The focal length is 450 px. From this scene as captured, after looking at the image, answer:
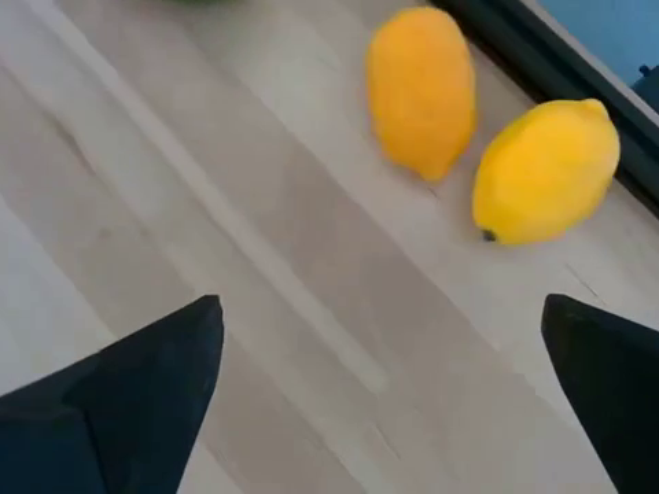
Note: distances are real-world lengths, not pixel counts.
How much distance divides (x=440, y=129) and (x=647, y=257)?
121 mm

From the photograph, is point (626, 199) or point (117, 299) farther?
point (117, 299)

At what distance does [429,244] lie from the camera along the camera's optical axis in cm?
22.1

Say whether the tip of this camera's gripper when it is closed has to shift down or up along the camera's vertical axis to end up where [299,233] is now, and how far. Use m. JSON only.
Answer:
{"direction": "up", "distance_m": 0.024}

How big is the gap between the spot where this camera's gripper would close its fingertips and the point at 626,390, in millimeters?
52

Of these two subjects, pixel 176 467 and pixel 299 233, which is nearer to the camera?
pixel 176 467

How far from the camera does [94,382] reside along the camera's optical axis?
2.55 inches

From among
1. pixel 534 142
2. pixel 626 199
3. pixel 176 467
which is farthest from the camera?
pixel 626 199

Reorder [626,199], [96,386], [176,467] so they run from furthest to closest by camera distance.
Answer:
[626,199], [176,467], [96,386]

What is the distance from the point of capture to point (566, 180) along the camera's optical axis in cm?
17.6

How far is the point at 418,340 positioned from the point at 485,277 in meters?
0.046

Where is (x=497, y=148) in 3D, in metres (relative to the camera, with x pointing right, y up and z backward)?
(0.072, 0.042, -0.188)

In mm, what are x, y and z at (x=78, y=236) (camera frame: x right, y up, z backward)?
(-137, 6, -242)

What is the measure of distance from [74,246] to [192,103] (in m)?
0.101

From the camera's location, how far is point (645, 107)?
200mm

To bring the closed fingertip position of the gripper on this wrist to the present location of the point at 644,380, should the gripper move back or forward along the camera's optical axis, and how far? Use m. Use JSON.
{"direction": "back", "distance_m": 0.036}

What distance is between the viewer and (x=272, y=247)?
0.230 m

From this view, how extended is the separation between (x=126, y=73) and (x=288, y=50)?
92mm

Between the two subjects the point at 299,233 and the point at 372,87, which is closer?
the point at 372,87

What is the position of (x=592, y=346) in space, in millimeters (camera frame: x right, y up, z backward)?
(52, -20, -86)

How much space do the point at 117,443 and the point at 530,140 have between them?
0.176 m

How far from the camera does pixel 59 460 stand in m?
0.057

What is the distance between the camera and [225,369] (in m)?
0.228

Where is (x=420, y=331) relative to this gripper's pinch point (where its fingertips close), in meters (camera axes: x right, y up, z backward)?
(0.033, -0.024, -0.109)

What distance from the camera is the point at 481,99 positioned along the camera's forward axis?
0.220 meters

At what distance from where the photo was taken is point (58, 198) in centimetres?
24.5
